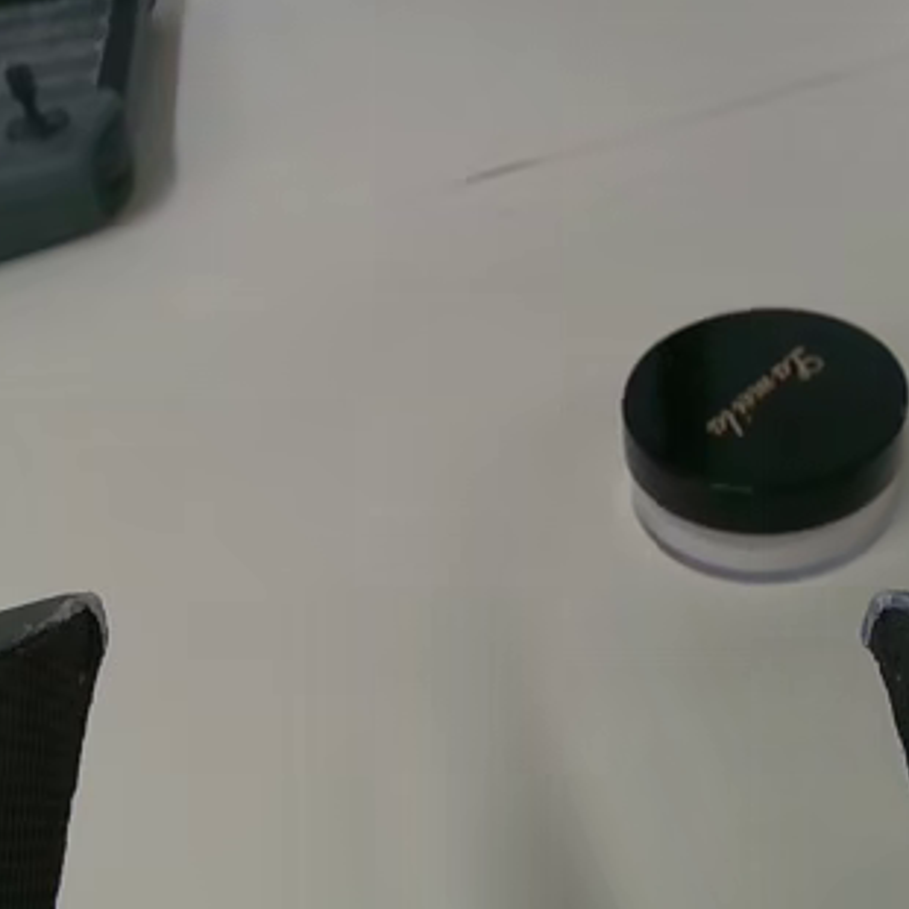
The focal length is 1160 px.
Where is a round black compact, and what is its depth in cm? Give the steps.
Pixel: (763, 414)
Endpoints: (626, 442), (898, 442)
Apparent size = 898 - 626 = 272 px
Actual size ≈ 4.9 cm
Distance = focal length * actual size / apparent size = 1160 * 4.9 / 272 = 20.9 cm
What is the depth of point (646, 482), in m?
0.223
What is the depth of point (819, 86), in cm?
33.6
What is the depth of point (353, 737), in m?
0.215
